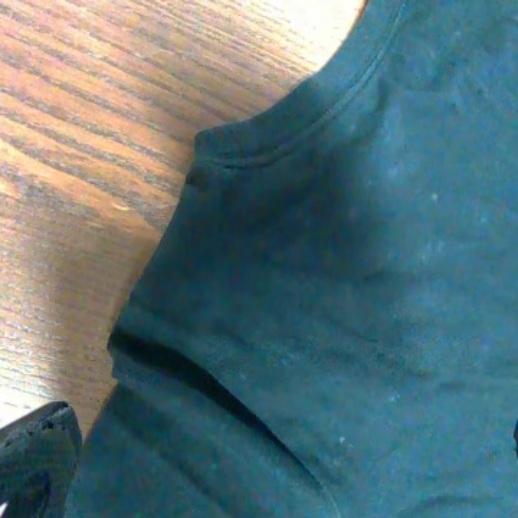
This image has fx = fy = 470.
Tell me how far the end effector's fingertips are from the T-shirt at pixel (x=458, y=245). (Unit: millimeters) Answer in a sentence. The straight-line distance between the gripper tips and the T-shirt at pixel (x=458, y=245) is 179 millimeters.
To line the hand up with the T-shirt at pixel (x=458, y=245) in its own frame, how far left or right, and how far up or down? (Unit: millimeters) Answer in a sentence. The alignment correction needed for the T-shirt at pixel (x=458, y=245) in the tool frame is 84 millimeters right and 30 millimeters down.
